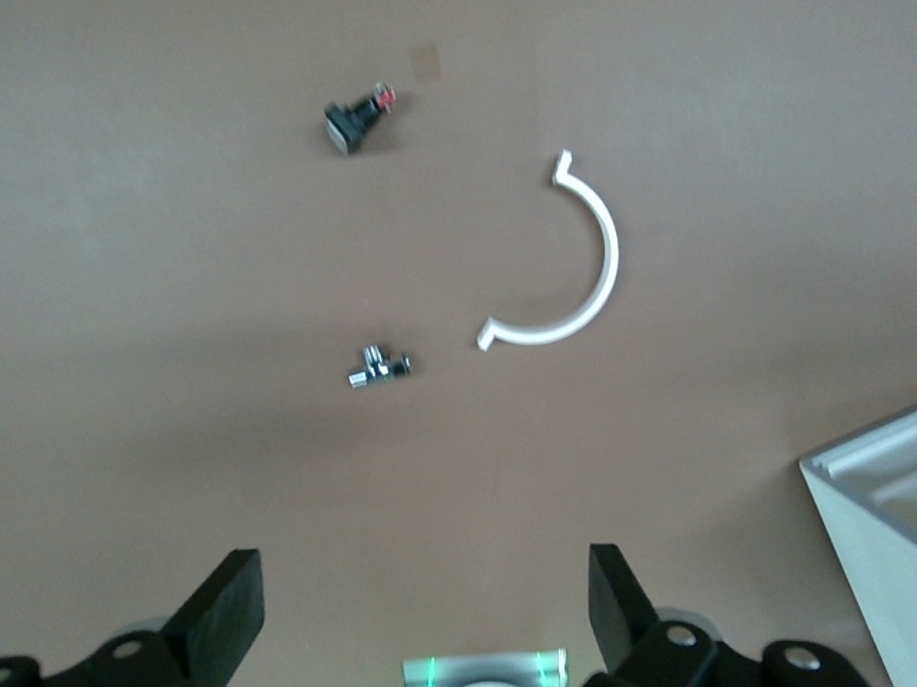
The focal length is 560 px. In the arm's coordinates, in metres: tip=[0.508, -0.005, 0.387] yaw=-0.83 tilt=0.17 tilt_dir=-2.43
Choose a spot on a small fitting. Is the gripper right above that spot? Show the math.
Small fitting: pixel (380, 368)
Where the gripper would land: (453, 312)
Gap right in the image ~ -0.072 m
Gap up in the image ~ -0.051 m
Image right, in the arm's axes = (cos(yaw), sin(yaw)) = (cos(-0.83), sin(-0.83)) = (0.675, -0.738)
Image up, in the arm's axes = (-sin(yaw), cos(yaw)) = (0.738, 0.675)
Move = gap right * image right + gap up * image up = -0.072 * (0.675, -0.738) + (-0.051) * (0.738, 0.675) = (-0.086, 0.019) m
Goal = tip + move = (0.508, -0.005) + (-0.086, 0.019) = (0.422, 0.014) m
Distance to move = sqrt((-0.086)**2 + 0.019**2) = 0.088 m
Lined up (within 0.02 m)? 0.088 >= 0.02, so no
